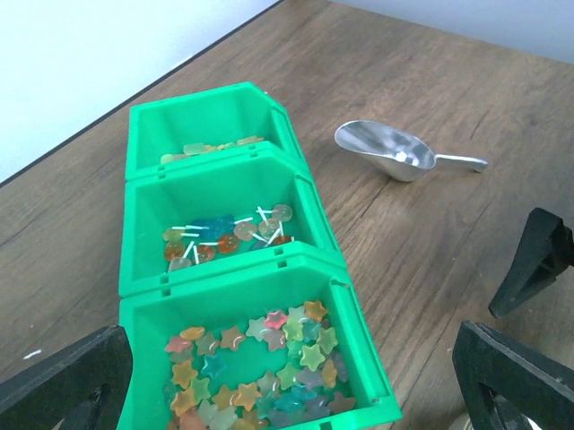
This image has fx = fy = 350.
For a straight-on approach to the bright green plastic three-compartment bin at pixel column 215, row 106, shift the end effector 0.090 m left and 0.017 m up.
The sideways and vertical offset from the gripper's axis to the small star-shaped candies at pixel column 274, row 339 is 0.015 m left and 0.154 m down.
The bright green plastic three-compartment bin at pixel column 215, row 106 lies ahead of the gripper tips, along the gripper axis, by 0.363 m.
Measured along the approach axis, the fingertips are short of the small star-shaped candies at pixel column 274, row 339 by 0.162 m.
